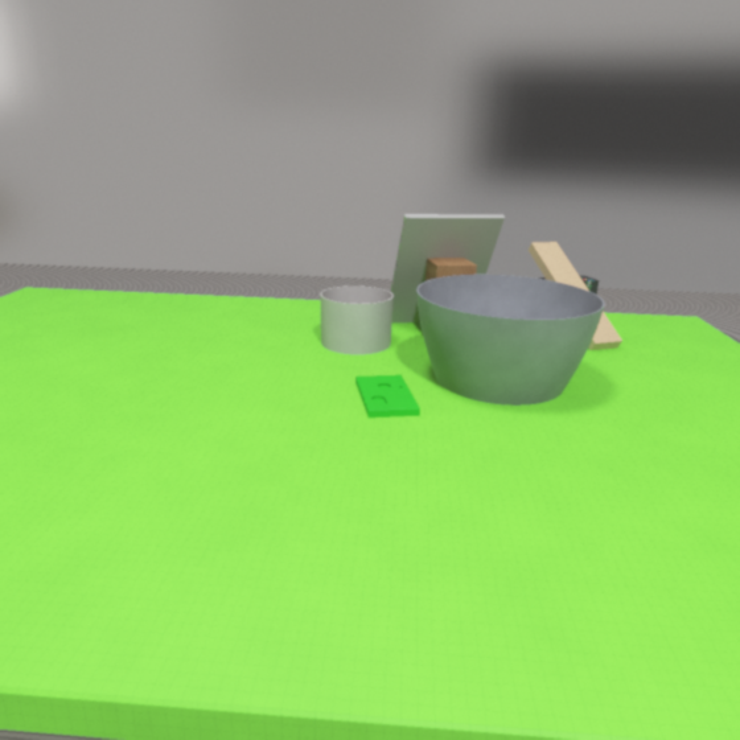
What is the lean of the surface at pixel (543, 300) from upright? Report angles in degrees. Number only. 11
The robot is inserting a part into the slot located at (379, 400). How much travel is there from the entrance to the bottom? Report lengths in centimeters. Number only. 0.3
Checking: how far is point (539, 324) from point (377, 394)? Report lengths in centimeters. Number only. 18.2
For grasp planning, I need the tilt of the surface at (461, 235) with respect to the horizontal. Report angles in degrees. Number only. 61
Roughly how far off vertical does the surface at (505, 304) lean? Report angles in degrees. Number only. 13
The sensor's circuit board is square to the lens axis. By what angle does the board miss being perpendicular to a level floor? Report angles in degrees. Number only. 21
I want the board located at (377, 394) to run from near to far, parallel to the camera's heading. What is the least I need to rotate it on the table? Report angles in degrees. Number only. 10
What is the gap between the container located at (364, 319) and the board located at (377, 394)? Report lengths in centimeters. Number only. 9.6
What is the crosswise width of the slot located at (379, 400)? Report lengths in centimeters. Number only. 1.4
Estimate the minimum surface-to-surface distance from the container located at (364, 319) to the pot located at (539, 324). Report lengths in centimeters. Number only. 6.4
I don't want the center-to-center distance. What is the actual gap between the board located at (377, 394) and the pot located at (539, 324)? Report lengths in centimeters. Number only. 3.7
